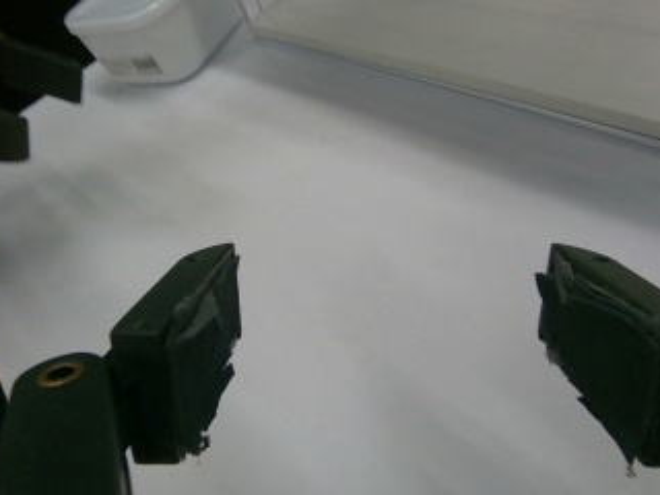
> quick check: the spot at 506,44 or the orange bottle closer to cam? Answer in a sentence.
There isn't an orange bottle in this view.
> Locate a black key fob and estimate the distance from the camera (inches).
I can't see the black key fob here.
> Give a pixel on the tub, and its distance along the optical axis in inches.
153,31, 13.9 inches
